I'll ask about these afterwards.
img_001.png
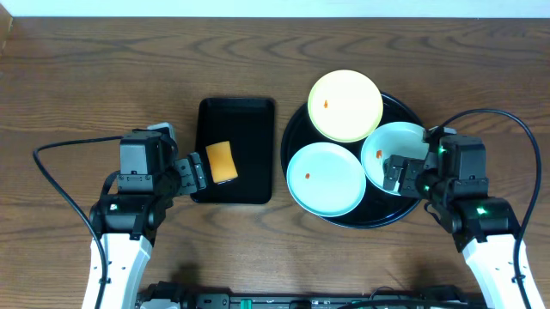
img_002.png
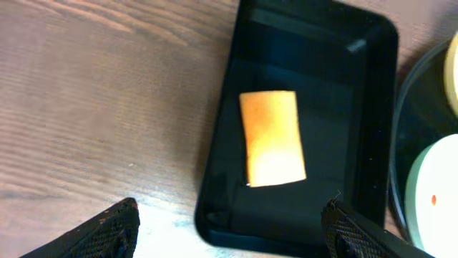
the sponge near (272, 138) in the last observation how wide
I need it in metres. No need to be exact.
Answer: 0.06
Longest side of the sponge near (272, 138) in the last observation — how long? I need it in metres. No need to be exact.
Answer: 0.09
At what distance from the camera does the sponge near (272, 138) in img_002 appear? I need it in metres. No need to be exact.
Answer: 0.23
